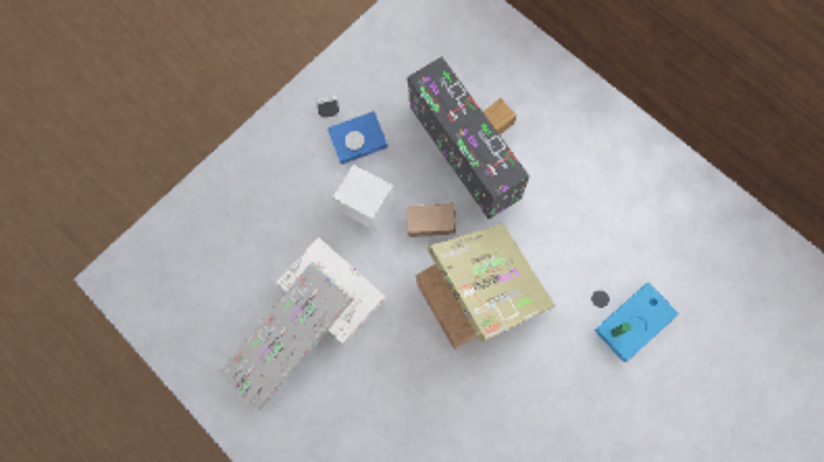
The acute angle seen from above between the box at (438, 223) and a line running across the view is 3 deg.
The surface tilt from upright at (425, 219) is 88 deg.
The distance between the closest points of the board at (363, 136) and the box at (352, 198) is 33mm.
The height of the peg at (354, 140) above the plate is 6mm.
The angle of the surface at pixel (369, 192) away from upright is 90 deg.
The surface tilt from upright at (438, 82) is 90 deg.
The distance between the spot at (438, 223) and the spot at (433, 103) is 168mm.
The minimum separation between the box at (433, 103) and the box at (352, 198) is 97mm.
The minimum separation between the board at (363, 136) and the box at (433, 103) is 54mm.
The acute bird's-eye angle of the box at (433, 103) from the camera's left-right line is 58 deg.
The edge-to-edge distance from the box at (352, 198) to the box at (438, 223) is 23mm.
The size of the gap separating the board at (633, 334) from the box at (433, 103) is 203mm.
